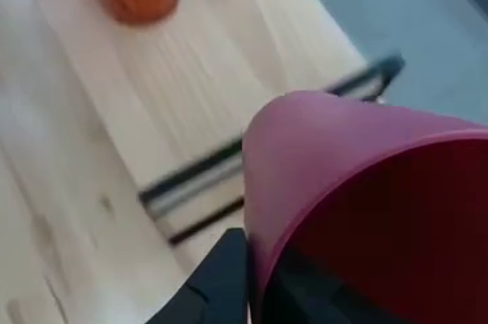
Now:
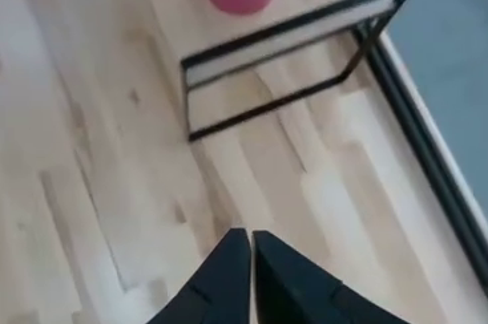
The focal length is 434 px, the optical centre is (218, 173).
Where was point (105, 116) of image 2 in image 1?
[75, 227]
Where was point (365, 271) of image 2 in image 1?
out of view
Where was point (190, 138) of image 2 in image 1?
[173, 242]
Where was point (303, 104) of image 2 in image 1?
hidden
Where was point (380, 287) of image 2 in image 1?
out of view
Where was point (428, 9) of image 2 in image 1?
[412, 31]
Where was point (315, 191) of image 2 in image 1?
hidden
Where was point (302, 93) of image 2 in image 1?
hidden
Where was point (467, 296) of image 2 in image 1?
out of view
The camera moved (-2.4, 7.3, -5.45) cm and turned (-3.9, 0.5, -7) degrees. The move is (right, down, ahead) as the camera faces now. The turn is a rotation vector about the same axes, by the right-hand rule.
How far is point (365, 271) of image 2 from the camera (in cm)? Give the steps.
Match in image 1: out of view, so can't triangulate
Depth by eye ≈ 47.0 cm
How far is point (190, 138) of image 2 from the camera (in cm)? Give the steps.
Match in image 1: (173, 242)
Lens distortion: small
Without the rotation = (173, 242) rotated by (3.9, -0.5, 7) degrees = (163, 206)
Shift in y = 206 - 138 = 68 px
Pixels from centre = 206 - 173 = 33 px
Depth = (focal length * move down - pixels from centre * move ahead) / shift = (434 * 7.3 - 33 * (-5.45)) / 68 = (3168.2 - (-179.85)) / 68 = 3348.05 / 68 = 49.2 cm
